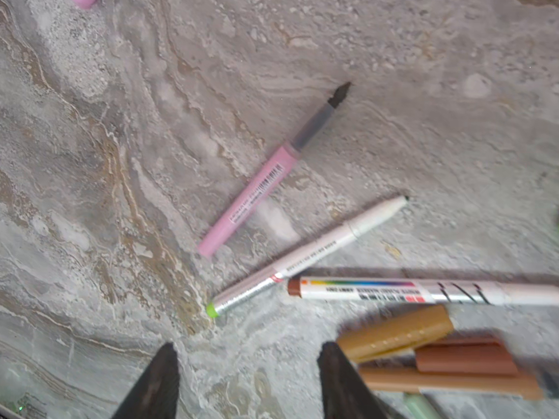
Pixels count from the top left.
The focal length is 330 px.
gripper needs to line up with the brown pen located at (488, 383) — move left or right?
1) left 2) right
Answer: 2) right
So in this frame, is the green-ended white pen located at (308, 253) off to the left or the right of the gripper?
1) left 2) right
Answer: 2) right
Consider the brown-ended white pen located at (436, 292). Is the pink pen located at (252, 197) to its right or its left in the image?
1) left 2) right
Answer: 1) left
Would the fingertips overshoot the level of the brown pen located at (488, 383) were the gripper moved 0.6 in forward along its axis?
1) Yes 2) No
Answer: 2) No
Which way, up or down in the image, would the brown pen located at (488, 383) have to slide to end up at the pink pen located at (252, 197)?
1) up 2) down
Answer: 1) up
